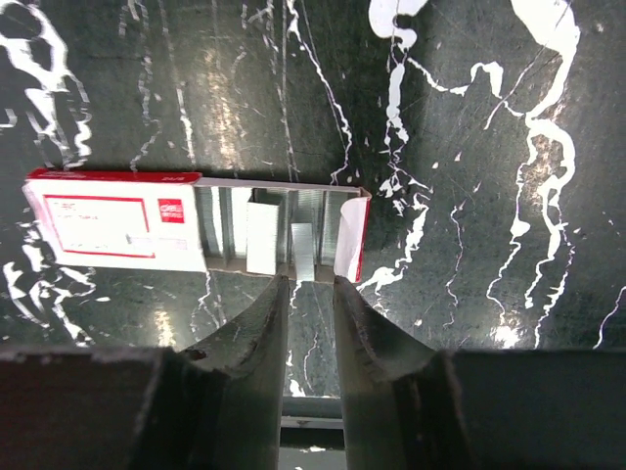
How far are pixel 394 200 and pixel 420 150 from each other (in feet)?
0.069

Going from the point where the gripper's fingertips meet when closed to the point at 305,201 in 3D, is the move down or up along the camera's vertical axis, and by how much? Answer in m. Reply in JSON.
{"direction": "up", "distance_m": 0.034}

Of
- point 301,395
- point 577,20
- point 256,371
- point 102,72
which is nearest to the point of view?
point 256,371

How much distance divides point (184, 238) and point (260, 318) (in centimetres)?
6.7

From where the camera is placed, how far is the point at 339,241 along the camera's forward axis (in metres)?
0.148

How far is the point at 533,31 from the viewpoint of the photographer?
0.385 ft

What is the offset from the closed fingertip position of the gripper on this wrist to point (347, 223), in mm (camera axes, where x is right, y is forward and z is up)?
(13, -7, 25)

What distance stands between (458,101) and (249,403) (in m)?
0.114

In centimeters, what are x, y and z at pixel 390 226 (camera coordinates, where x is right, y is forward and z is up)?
(3.0, 15.4, 0.5)

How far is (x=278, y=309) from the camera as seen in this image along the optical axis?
116mm

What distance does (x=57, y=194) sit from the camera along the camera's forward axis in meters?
0.148

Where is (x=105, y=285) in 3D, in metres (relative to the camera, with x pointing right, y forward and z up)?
(-0.101, 0.182, -0.022)

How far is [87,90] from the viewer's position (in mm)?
138

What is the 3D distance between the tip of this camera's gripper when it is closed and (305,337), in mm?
46

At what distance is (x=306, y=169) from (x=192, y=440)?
0.364 feet

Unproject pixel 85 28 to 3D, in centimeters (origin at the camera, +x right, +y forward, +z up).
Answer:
(-7.9, 12.9, 7.1)

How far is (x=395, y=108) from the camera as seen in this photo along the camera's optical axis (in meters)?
0.132

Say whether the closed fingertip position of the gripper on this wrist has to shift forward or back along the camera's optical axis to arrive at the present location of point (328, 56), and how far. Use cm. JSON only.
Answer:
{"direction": "back", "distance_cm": 2.3}

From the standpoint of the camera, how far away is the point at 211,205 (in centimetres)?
14.8

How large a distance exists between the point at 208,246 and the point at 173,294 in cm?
4.2

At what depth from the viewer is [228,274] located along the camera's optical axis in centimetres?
17.2

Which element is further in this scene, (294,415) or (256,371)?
(294,415)

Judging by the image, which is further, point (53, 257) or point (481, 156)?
point (53, 257)

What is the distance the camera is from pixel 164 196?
0.144 meters

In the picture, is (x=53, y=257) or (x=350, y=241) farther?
(x=53, y=257)

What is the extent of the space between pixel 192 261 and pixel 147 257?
19mm

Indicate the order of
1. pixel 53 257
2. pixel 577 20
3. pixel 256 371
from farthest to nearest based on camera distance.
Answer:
pixel 53 257
pixel 577 20
pixel 256 371
